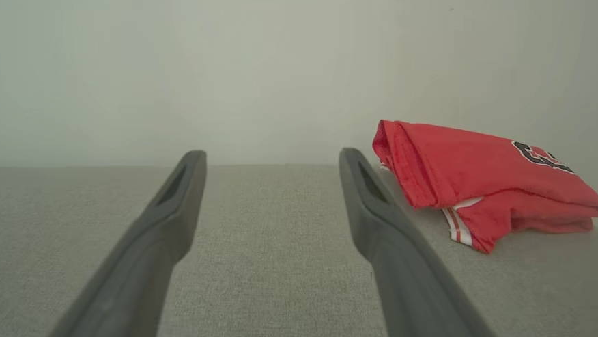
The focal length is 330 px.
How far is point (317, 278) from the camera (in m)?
0.272
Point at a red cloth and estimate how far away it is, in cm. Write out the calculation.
Location: (501, 188)
Endpoints: (391, 169), (590, 219)
Apparent size = √((590 - 391)² + (219 - 169)²) = 205 px
True size ≈ 20.5 cm
Distance from the camera = focal length × true size / apparent size = 330 × 20.5 / 205 = 33.0 cm
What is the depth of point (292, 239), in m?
0.315
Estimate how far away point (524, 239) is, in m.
0.321
